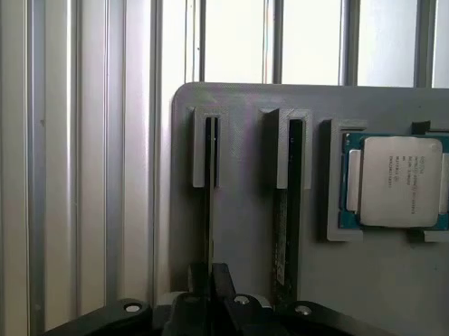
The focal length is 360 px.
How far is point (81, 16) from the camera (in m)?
0.178
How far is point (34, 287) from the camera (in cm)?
18.2
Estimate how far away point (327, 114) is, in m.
0.172
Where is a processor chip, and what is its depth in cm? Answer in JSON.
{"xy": [400, 165], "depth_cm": 16.0}
